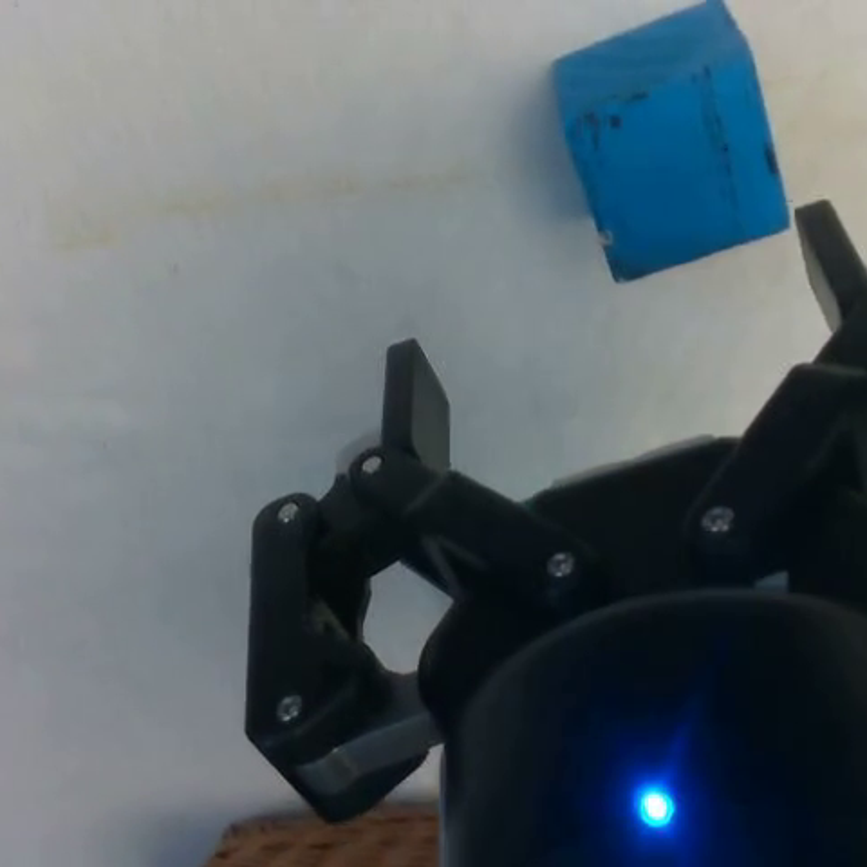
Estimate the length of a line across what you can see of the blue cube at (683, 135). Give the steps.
Physical size: about 4.8 cm
Opposite edges: (577, 171), (765, 109)
Size in the image = sqrt((765 - 577)^2 + (171 - 109)^2) = 198 px
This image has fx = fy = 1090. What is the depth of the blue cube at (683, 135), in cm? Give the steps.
Distance = focal length * physical size / size in the image = 1090 * 4.8 / 198 = 26.4 cm
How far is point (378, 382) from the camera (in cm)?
38.1
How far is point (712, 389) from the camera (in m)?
0.380
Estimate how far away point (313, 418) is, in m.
0.391
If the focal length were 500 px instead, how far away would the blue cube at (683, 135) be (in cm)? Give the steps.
Distance = focal length * physical size / size in the image = 500 * 4.8 / 198 = 12.1 cm
